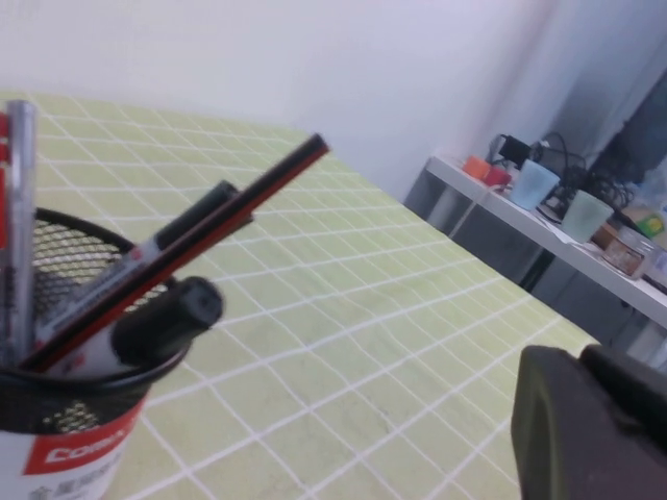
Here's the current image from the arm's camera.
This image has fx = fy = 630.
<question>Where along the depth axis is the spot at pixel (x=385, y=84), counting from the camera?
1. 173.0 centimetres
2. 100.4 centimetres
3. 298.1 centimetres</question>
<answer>2. 100.4 centimetres</answer>
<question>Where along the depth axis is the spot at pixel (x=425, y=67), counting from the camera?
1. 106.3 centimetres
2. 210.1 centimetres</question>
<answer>1. 106.3 centimetres</answer>
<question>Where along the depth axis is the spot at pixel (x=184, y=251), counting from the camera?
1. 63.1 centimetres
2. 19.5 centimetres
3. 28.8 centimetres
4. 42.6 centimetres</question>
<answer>2. 19.5 centimetres</answer>
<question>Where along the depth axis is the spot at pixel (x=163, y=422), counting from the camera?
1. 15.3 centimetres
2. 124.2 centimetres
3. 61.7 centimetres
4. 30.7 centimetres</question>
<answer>4. 30.7 centimetres</answer>
